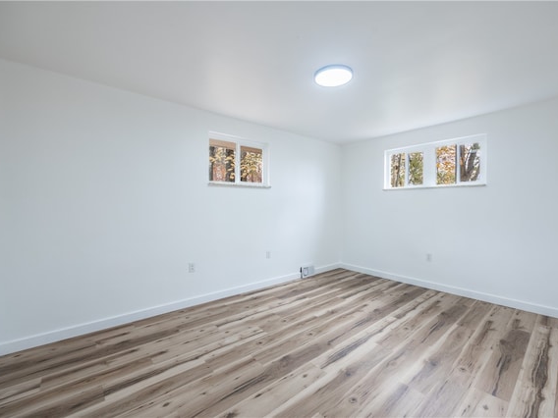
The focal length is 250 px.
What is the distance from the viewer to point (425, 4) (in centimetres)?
146

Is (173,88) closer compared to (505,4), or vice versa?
(505,4)

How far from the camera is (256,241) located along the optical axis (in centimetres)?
376

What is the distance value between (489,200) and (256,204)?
308 cm

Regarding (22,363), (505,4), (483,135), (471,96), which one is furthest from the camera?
(483,135)

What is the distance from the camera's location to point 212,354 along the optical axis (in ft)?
7.00

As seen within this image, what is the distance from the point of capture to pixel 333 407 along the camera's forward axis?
1.53 meters

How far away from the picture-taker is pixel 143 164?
9.25ft

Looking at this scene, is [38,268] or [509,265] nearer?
[38,268]

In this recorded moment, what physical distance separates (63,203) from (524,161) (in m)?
4.92

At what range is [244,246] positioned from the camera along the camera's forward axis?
11.9 feet

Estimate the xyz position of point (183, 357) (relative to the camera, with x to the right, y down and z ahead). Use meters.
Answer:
(-0.78, 1.22, 2.10)

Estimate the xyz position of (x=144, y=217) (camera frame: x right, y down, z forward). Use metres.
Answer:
(-1.46, 0.09, 2.83)

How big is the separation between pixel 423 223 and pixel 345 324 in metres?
2.16

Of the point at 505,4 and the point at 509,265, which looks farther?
the point at 509,265

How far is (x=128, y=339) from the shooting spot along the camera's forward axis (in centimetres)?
238

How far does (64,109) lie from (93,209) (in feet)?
3.11

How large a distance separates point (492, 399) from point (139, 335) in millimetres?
2849

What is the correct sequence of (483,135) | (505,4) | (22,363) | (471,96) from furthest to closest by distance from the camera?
1. (483,135)
2. (471,96)
3. (22,363)
4. (505,4)

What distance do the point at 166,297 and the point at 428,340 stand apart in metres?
2.77

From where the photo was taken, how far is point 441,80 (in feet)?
7.69

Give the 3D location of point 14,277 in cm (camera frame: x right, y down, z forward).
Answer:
(-221, 57, 220)

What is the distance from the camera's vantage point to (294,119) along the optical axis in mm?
3503
